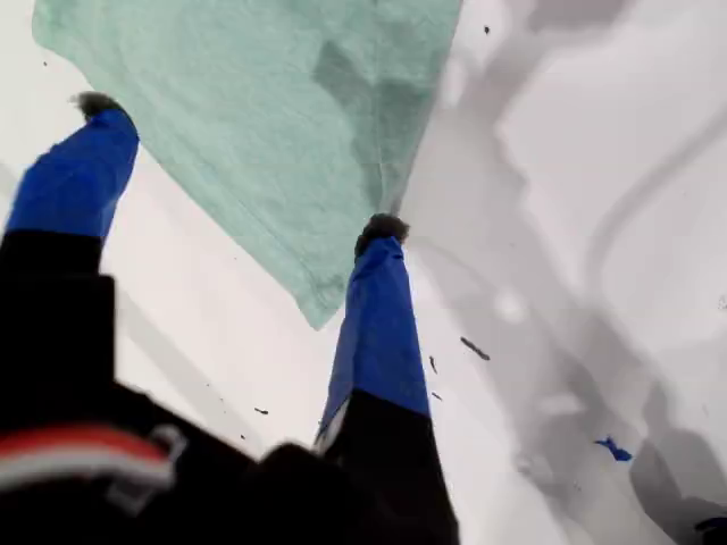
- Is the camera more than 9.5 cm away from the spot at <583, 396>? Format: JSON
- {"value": true}
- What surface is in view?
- It is a plain white surface with a few small dark scraps on it.
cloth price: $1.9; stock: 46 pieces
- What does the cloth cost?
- $1.9
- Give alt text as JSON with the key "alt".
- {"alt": "Two gripper fingers wrapped in blue tape over a pale green cloth on a white surface"}
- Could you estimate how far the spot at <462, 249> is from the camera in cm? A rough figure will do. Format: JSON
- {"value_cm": 24}
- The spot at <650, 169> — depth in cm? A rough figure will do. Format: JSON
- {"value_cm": 20}
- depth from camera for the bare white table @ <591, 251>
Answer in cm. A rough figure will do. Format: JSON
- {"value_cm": 22}
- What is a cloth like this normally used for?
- A cloth like this is normally used for wiping or drying things.
